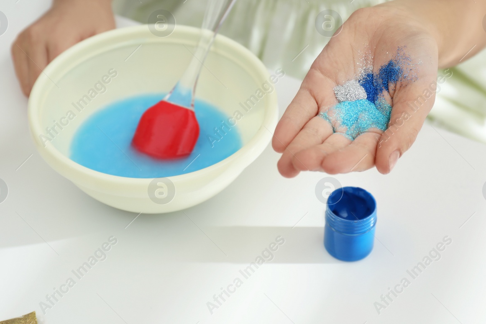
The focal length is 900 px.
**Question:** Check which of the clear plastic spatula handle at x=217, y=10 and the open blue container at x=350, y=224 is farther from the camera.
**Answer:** The clear plastic spatula handle, by depth.

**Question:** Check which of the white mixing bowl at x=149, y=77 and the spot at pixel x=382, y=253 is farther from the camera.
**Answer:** The white mixing bowl at x=149, y=77, by depth.

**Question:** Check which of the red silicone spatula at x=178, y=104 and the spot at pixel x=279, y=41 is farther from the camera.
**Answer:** The spot at pixel x=279, y=41, by depth.

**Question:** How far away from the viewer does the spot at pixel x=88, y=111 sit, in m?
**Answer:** Roughly 0.739 meters from the viewpoint.

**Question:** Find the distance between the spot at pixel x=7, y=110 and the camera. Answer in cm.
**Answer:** Depth: 77.8 centimeters.

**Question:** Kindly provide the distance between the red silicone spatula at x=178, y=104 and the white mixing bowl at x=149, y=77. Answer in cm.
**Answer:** Just about 5.5 centimeters.

